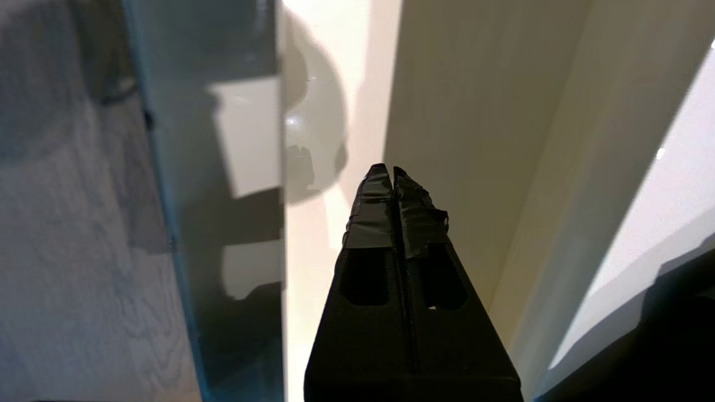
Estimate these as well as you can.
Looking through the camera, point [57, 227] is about 46 centimeters away.
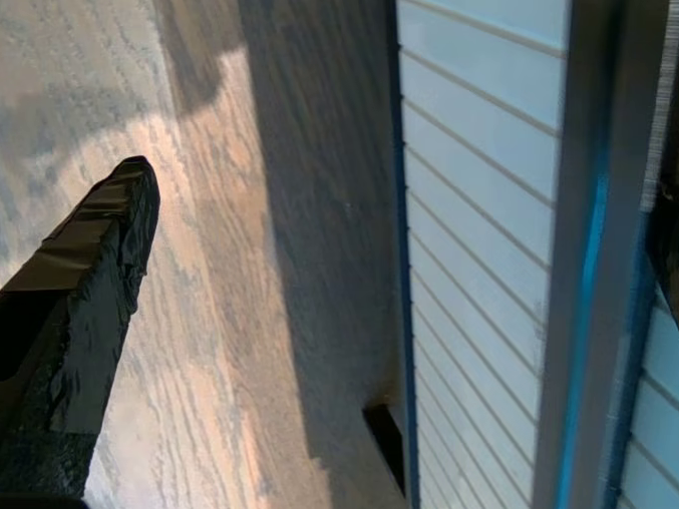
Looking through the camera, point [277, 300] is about 44 centimeters away.
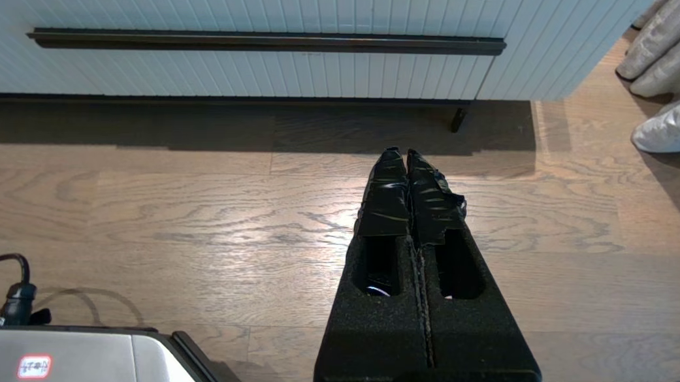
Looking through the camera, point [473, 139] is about 76 centimeters away.
